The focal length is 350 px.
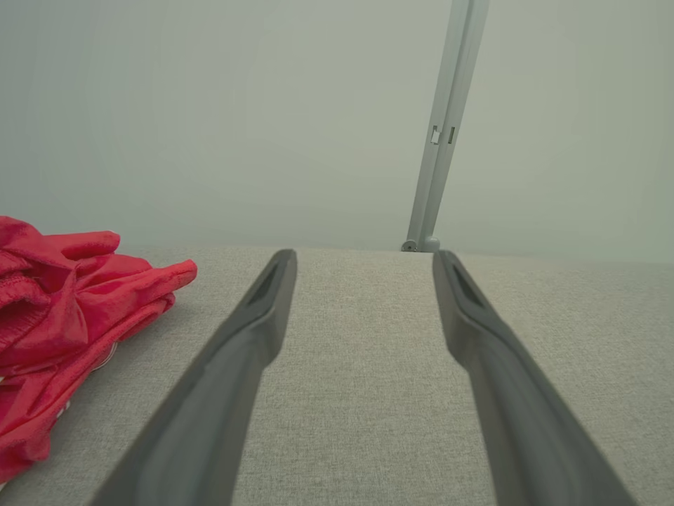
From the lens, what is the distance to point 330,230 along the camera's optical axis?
2.555 feet

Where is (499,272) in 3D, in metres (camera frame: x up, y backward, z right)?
(-0.026, -0.460, 0.222)

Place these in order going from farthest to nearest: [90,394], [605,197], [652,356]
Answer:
[605,197], [652,356], [90,394]

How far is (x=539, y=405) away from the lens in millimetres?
59

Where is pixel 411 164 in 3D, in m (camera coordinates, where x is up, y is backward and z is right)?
(0.188, -0.714, 0.159)

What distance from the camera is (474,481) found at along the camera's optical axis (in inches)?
8.66

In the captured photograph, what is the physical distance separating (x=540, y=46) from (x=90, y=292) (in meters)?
0.80

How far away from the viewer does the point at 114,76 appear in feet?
1.97

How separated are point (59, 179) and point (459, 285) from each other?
844 millimetres

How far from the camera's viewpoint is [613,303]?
409 millimetres

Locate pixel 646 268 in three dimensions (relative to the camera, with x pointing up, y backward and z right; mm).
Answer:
(-25, -525, 506)

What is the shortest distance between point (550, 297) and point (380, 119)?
1.462ft

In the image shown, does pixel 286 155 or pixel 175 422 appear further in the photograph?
pixel 286 155

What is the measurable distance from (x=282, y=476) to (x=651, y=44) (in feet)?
3.15

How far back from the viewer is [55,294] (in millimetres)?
224

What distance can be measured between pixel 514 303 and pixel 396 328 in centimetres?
15.6

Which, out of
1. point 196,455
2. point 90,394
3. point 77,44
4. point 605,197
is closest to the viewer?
point 196,455

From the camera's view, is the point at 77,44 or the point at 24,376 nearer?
the point at 24,376

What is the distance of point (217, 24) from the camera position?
57.1 cm

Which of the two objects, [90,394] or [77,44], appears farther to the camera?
[77,44]

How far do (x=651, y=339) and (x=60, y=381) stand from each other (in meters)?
0.54

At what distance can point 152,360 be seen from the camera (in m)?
0.28

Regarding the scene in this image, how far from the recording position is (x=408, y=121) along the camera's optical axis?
671 mm
